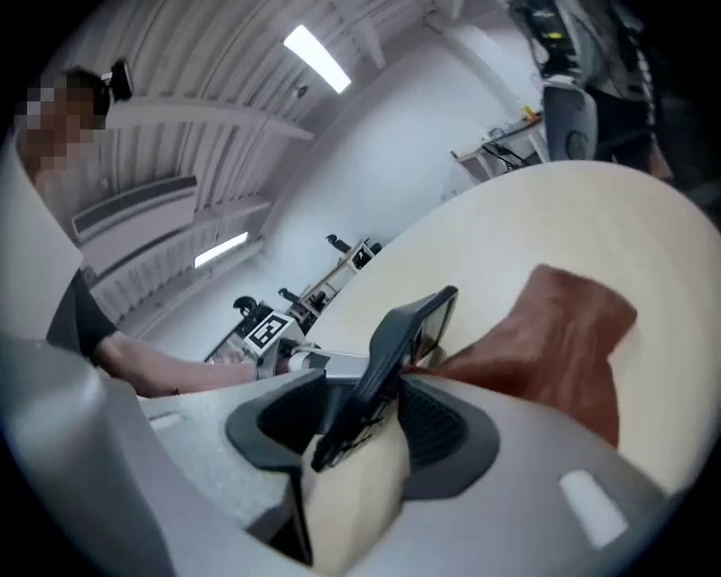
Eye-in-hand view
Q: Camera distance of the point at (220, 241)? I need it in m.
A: 2.87
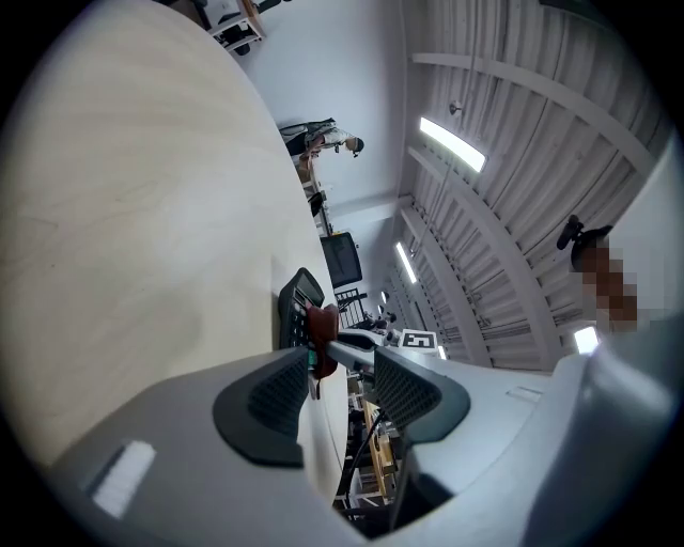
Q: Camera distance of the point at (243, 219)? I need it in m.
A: 0.19
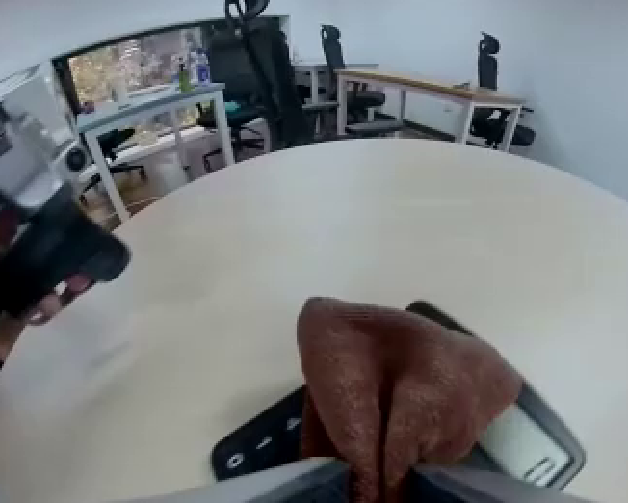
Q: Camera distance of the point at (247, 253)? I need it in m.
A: 0.28
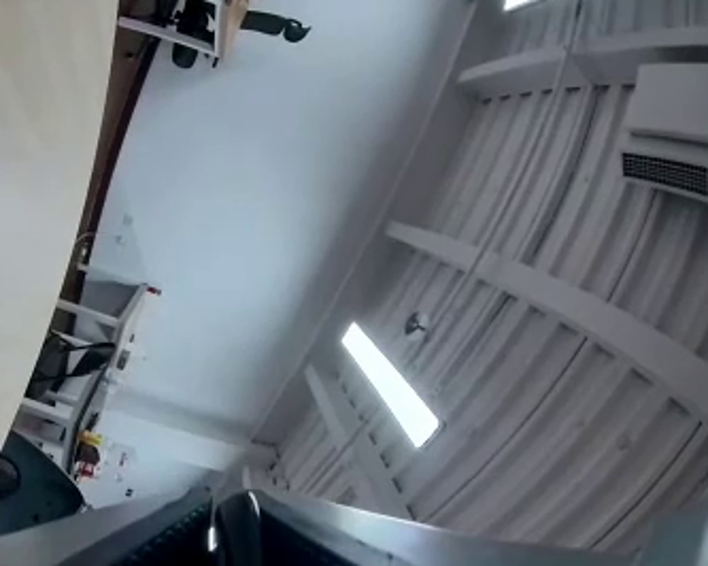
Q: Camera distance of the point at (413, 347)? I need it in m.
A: 2.85
